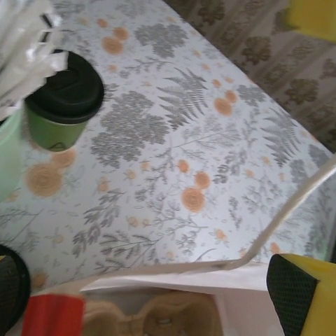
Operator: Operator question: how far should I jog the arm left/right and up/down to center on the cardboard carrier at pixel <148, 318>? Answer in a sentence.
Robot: Move the gripper 1.1 centimetres to the right and 20.9 centimetres down.
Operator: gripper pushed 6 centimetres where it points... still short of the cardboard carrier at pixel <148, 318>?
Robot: Yes.
